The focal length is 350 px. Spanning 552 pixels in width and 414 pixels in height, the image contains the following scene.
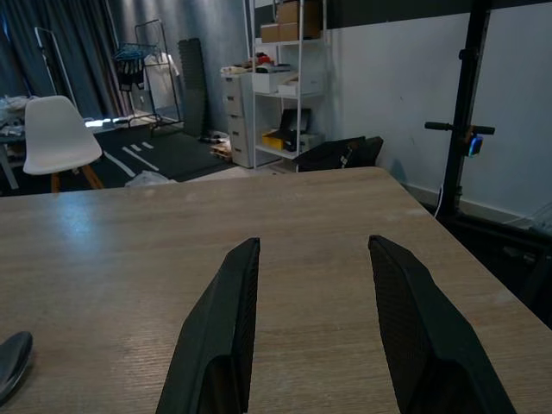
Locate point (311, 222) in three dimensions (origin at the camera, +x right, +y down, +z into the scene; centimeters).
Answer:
(4.8, 2.9, 48.2)

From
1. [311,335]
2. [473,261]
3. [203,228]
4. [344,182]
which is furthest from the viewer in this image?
[344,182]

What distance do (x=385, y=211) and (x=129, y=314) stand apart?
0.35 meters

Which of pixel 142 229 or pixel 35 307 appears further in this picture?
pixel 142 229

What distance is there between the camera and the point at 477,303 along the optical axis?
324mm

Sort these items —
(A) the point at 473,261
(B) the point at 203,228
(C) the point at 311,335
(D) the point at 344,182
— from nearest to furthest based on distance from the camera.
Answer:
(C) the point at 311,335 < (A) the point at 473,261 < (B) the point at 203,228 < (D) the point at 344,182

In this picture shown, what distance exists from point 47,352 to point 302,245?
276 mm

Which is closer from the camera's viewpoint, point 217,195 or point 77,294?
point 77,294

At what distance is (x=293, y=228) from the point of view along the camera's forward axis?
468 mm

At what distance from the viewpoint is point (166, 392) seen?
6.2cm

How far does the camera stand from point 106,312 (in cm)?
34.1

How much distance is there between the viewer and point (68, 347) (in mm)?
303

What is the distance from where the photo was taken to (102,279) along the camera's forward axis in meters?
0.39

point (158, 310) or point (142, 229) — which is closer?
point (158, 310)

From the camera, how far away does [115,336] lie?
31.1 cm

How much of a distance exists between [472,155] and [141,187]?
1.11 metres

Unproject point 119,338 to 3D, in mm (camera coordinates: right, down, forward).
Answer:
(-140, 123, 309)

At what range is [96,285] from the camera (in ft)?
1.24

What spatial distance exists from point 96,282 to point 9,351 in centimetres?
11.1

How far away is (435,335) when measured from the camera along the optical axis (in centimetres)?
6.8

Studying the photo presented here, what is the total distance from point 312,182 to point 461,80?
910mm

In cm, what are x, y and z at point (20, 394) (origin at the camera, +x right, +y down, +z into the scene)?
(-19.3, 14.6, 26.2)

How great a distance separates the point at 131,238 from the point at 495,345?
1.380ft
